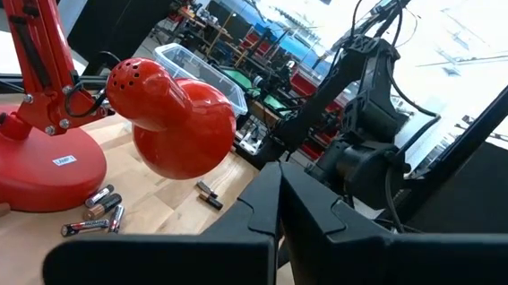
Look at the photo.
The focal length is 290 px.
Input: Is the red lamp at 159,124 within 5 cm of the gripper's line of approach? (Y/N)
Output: N
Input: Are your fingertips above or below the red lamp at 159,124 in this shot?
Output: below
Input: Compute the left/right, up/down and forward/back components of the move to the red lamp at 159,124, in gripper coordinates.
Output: left by 9.7 cm, down by 3.2 cm and forward by 15.0 cm
